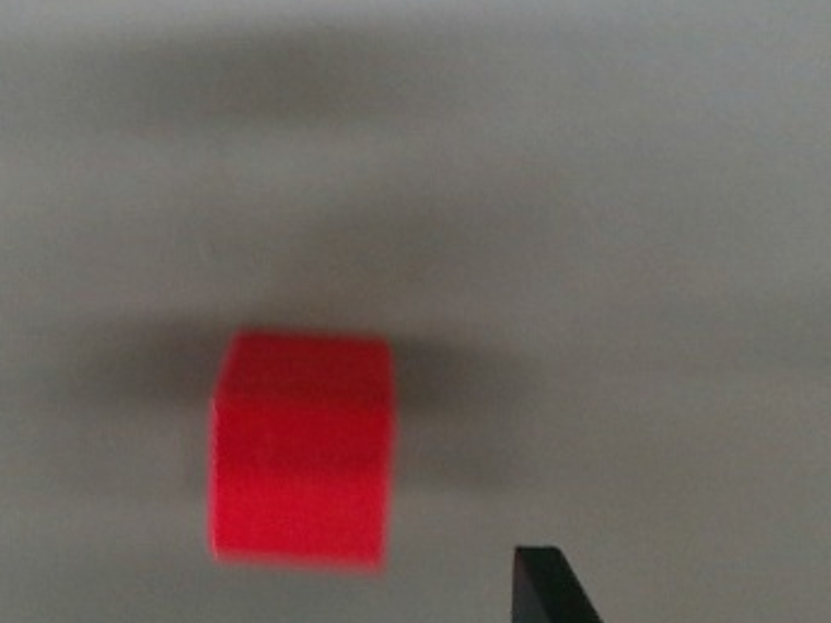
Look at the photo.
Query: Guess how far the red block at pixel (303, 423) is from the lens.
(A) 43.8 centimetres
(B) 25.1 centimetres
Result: (B) 25.1 centimetres
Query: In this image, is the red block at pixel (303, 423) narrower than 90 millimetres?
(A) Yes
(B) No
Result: (A) Yes
